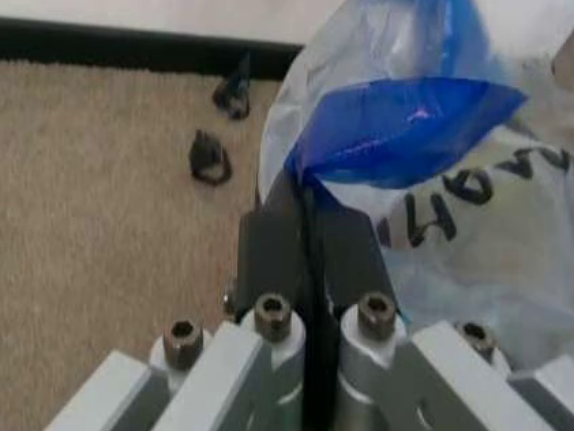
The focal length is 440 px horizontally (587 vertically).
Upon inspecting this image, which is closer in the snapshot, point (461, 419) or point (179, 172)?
point (461, 419)

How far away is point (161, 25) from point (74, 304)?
291 mm

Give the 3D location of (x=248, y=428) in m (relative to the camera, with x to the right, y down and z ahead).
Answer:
(-0.007, 0.028, 0.078)

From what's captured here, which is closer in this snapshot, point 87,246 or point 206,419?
point 206,419

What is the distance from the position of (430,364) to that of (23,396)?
1.433 ft

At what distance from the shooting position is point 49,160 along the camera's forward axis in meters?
0.513

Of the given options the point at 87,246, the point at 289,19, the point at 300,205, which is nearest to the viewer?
the point at 300,205

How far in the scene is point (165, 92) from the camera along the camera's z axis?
1.982 feet

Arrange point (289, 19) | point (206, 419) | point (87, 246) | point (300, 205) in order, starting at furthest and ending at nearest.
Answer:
point (289, 19)
point (87, 246)
point (300, 205)
point (206, 419)

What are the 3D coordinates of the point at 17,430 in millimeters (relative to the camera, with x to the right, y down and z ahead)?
(-244, 145, 389)

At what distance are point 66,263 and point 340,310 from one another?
0.449 meters

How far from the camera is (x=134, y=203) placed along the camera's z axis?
0.519 meters

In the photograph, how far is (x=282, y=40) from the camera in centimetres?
62.9

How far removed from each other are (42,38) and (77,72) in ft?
0.167

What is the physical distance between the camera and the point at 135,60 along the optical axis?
59.5cm

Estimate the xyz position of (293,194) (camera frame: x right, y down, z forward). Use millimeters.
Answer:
(2, -5, 129)

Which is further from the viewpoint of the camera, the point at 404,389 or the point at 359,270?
the point at 359,270

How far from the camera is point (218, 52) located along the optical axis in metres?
0.614

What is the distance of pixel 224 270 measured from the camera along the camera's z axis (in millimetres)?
518

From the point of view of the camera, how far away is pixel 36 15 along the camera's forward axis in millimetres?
530

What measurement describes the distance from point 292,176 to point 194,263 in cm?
39.4

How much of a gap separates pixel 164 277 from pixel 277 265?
414 millimetres

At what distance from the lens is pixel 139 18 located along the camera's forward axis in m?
0.561
